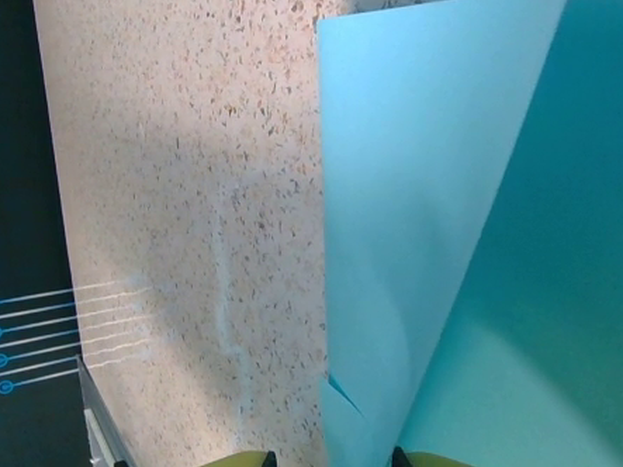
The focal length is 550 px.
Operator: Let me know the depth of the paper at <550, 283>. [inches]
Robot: Approx. 3.9 inches
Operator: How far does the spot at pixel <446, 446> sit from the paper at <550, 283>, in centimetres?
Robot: Approx. 5.3 centimetres
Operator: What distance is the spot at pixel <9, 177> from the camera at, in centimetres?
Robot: Approx. 61.9 centimetres
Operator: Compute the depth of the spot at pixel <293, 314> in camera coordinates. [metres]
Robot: Approx. 0.187 metres
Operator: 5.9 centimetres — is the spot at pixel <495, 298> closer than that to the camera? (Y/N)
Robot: N
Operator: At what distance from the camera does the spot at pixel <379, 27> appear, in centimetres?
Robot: Approx. 13.1 centimetres
